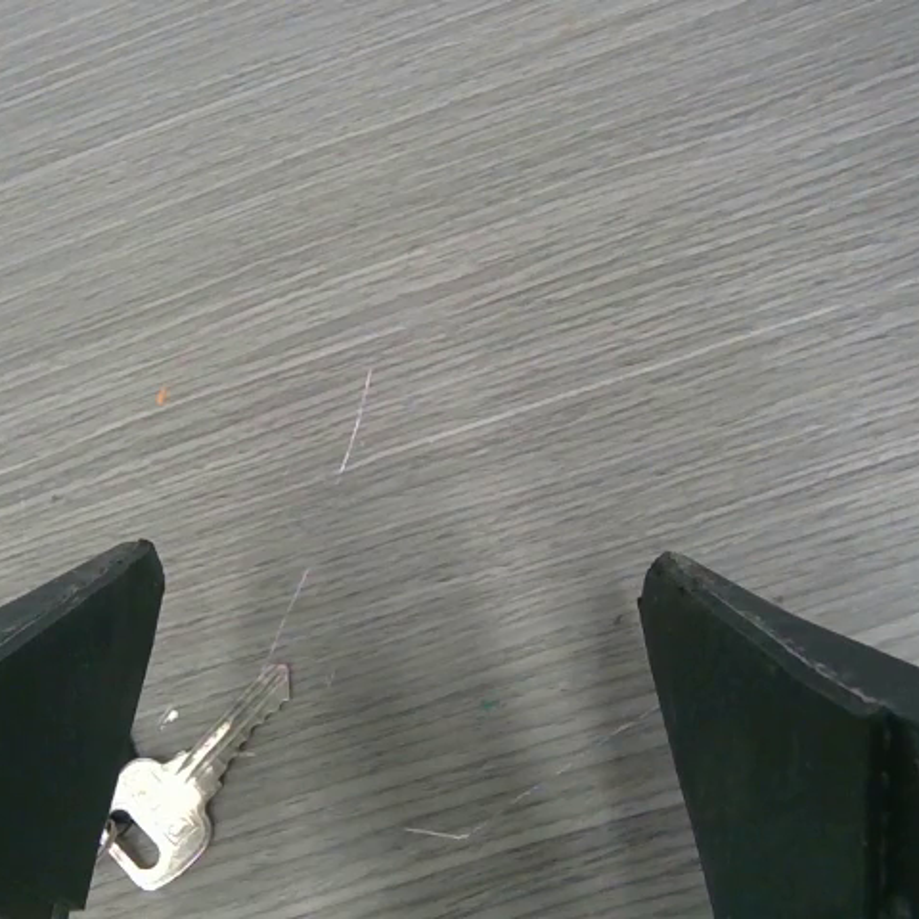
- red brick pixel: Not in frame
- loose silver key visible: Yep
